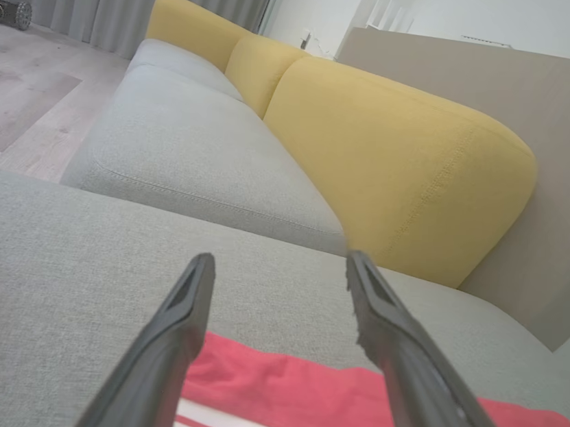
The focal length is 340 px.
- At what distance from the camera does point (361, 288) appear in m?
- 0.089m
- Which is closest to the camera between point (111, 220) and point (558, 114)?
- Point (111, 220)
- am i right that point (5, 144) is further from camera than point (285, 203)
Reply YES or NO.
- YES
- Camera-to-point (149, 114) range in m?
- 0.766m
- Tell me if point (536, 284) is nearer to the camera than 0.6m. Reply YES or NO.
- NO
